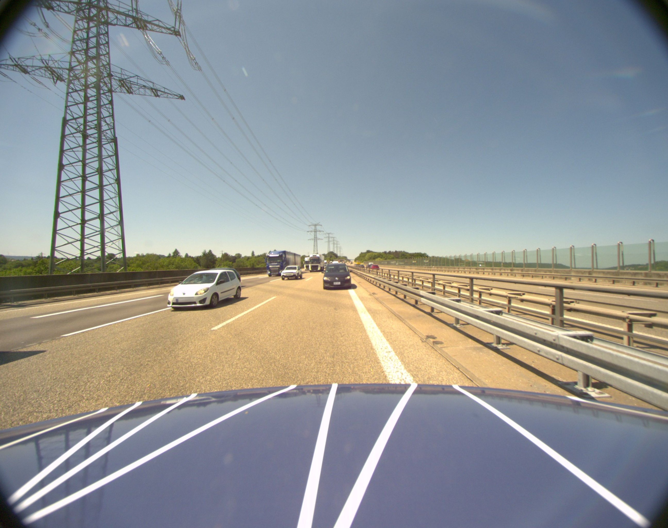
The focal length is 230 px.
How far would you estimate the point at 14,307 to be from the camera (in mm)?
11036

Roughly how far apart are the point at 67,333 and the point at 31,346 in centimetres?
109

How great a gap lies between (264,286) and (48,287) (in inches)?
477

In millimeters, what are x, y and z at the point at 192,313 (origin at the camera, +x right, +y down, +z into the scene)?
(-5362, 1767, 8817)

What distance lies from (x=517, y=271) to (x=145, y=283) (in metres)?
41.5

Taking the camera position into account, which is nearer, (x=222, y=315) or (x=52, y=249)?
(x=222, y=315)

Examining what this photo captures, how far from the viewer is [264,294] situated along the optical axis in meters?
13.9

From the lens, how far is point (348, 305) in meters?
9.44

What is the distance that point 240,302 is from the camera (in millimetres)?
11183

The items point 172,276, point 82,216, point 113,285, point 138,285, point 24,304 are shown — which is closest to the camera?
point 24,304

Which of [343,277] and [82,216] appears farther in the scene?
[82,216]

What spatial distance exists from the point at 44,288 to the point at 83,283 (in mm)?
2061

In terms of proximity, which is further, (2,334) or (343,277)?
(343,277)

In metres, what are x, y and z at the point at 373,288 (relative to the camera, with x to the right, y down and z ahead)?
(2.44, 1.37, 14.92)

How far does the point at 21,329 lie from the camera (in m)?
7.19

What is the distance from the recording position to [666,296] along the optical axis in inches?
526

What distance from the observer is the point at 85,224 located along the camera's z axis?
136ft

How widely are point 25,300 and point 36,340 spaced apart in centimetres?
1093

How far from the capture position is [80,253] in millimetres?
40601

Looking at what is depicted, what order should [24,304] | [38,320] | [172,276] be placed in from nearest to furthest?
1. [38,320]
2. [24,304]
3. [172,276]

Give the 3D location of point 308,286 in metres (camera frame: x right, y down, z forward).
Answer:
(-2.06, 1.52, 18.31)

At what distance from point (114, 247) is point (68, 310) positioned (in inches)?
1709

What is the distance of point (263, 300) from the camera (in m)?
11.5
